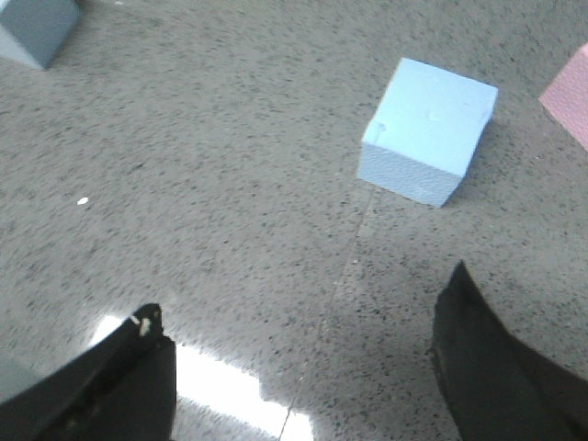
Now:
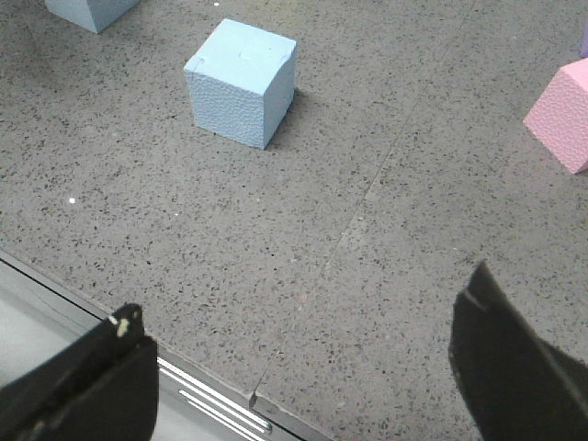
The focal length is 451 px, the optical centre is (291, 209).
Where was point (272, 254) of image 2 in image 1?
[266, 319]
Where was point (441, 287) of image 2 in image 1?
hidden
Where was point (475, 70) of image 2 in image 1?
[477, 34]
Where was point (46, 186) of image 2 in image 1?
[27, 278]
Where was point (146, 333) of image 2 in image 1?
on the gripper
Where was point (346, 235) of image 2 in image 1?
[342, 285]
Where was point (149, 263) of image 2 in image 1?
hidden
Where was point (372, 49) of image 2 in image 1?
[350, 27]
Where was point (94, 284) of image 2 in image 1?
hidden
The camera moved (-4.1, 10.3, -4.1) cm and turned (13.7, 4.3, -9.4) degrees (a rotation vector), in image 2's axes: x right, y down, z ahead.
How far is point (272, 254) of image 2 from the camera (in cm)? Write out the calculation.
In image 1: (266, 319)
Lens distortion: small
With the camera's turn undone = (266, 319) rotated by (-13.7, -4.3, 9.4) degrees = (199, 435)
Parallax in y = 435 - 254 = 181 px
Pixels from centre = 435 - 209 = 226 px
Depth = (focal length * move down - pixels from centre * move ahead) / parallax = (451 * 10.3 - 226 * (-4.1)) / 181 = (4645.3 - (-926.6)) / 181 = 5571.9 / 181 = 30.8 cm
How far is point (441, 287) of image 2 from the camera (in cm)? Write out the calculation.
In image 1: hidden, so can't triangulate
Depth ≈ 30.1 cm
